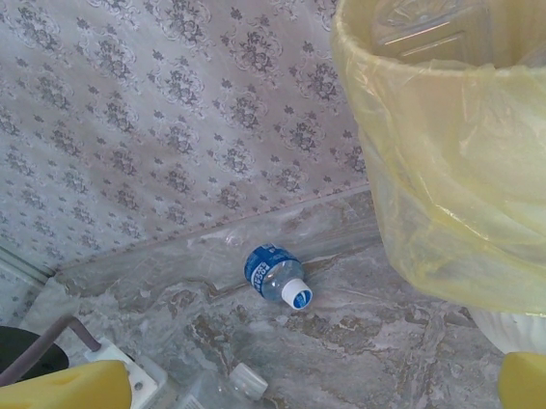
Using the usual image convention with the origin at the top-left corner, which has a greater row index: the bottle at x=273, y=270 or the white cap at x=245, y=380?

the white cap

After turning the picture upside down, would the white cap at x=245, y=380 end up nearer the bottom edge than the bottle at x=273, y=270?

no

